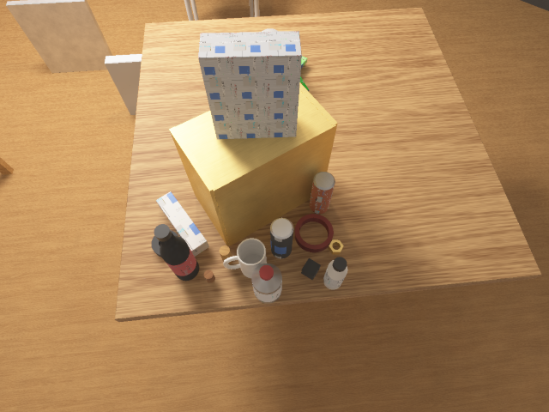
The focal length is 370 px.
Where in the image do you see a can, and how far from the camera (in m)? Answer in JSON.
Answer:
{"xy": [322, 192], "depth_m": 0.893}

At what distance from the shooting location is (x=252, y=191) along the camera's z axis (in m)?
0.798

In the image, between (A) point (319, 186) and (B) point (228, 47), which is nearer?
(B) point (228, 47)

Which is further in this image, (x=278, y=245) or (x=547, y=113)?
(x=547, y=113)

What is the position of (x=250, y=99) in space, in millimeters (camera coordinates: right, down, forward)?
(-44, -191, 669)

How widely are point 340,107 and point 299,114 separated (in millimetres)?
426

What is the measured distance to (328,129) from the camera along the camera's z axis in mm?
776

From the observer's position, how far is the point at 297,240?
3.094 ft

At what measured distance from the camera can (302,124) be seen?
0.782 meters

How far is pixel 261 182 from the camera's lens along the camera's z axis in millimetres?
787

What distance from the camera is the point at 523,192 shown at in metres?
1.918

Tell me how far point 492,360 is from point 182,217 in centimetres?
143.5

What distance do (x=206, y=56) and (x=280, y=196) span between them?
1.286ft

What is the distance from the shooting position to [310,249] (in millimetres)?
927

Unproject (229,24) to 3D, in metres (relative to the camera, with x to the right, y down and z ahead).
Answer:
(-0.166, -0.668, 1.366)

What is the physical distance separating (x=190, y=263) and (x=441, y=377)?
1242mm

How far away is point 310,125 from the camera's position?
0.781 metres

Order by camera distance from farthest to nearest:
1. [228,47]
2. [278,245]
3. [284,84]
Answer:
1. [278,245]
2. [284,84]
3. [228,47]

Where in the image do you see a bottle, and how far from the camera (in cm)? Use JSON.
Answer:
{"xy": [267, 282], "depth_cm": 78.8}

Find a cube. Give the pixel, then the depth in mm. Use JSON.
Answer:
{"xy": [310, 269], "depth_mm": 889}
